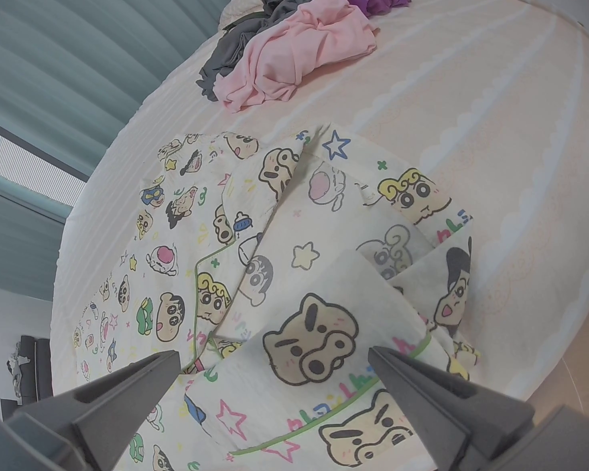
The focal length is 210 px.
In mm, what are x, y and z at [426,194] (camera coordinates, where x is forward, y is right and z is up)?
(125, 87, 28)

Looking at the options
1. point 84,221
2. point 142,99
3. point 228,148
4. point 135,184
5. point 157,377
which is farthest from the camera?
point 142,99

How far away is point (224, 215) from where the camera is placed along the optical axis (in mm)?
196

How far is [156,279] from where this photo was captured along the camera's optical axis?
0.692 ft

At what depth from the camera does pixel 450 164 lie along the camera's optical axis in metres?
0.14

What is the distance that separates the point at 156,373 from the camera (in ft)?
0.19

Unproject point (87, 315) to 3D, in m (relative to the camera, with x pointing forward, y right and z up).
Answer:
(0.288, -0.434, -0.165)

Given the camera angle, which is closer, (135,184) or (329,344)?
(329,344)

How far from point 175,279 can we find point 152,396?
0.16 meters

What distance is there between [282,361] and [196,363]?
0.10 meters

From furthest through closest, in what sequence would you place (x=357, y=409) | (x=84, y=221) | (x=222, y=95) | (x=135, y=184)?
(x=84, y=221), (x=135, y=184), (x=222, y=95), (x=357, y=409)

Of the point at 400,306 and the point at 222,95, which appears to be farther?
the point at 222,95

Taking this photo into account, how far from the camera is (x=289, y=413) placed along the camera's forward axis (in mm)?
94

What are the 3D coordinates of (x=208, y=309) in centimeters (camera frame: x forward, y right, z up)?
(16.4, -7.5, -6.4)

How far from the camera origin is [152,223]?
25.3cm

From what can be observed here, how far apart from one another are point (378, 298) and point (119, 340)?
1.077 feet

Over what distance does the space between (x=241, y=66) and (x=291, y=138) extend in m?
0.20

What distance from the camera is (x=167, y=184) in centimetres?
26.8

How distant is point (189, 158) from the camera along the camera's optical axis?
0.27 meters

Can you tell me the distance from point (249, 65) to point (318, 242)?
0.864ft

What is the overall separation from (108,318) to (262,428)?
323mm

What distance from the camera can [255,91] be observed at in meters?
0.26

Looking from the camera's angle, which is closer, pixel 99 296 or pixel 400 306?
pixel 400 306
